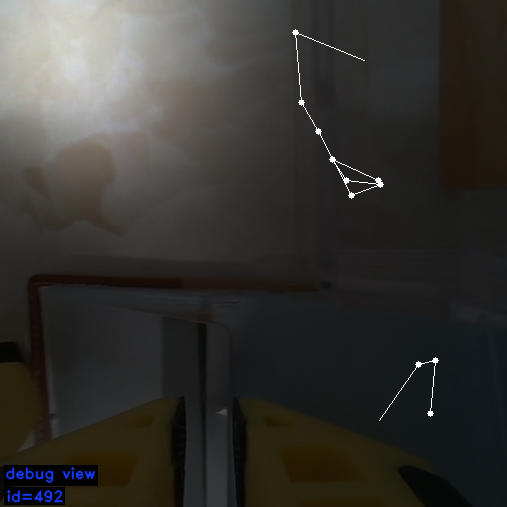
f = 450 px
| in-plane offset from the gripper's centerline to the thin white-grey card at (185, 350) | 0.6 cm left, 0.1 cm up |
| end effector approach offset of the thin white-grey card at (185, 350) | 2.2 cm |
